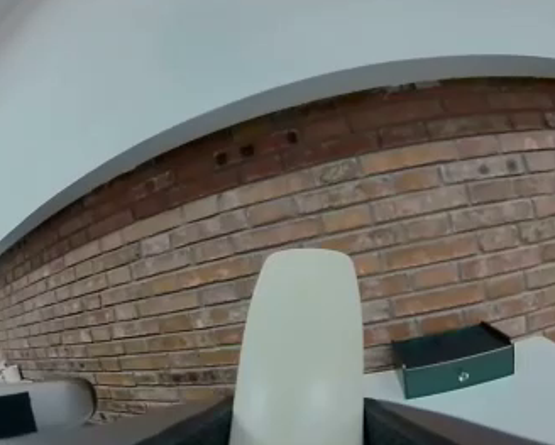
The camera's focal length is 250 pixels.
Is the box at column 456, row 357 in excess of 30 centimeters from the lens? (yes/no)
Yes
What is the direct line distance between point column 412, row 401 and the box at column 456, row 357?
12.6 centimeters
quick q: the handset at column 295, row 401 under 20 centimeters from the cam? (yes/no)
Yes
